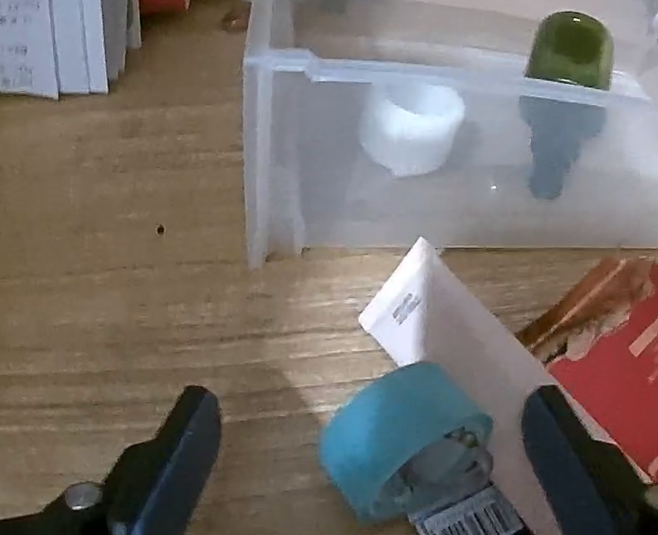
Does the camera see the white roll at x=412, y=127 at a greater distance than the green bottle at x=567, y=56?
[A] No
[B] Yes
A
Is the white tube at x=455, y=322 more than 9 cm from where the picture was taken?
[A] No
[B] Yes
B
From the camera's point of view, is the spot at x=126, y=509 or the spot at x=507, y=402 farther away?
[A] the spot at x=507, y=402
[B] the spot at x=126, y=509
A
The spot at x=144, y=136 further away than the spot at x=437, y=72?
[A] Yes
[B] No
A
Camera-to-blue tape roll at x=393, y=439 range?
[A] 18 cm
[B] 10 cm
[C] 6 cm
B
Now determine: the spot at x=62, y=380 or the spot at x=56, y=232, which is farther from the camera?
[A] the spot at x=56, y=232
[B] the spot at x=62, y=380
A
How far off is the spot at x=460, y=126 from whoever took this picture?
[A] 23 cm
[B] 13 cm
B
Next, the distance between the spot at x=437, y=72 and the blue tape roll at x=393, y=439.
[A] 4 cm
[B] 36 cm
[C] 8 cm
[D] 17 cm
C
